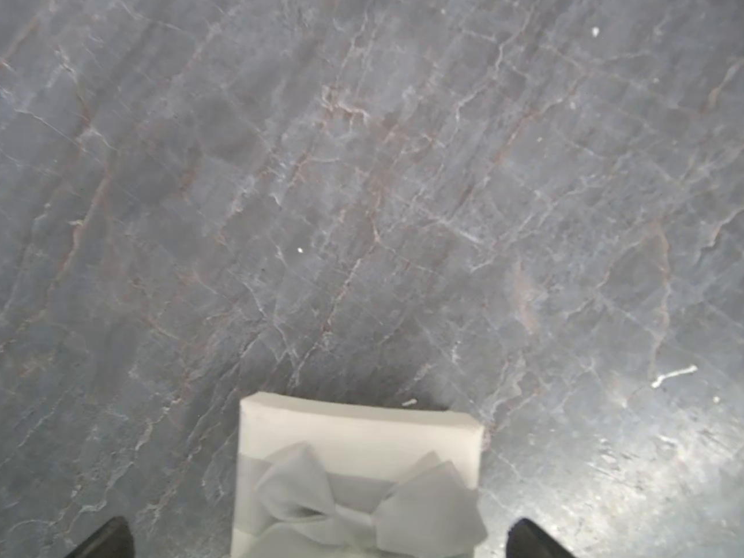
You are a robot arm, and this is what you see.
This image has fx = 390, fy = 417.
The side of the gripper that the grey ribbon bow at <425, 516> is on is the right.
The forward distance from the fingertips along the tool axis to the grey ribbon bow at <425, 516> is 1.0 cm.
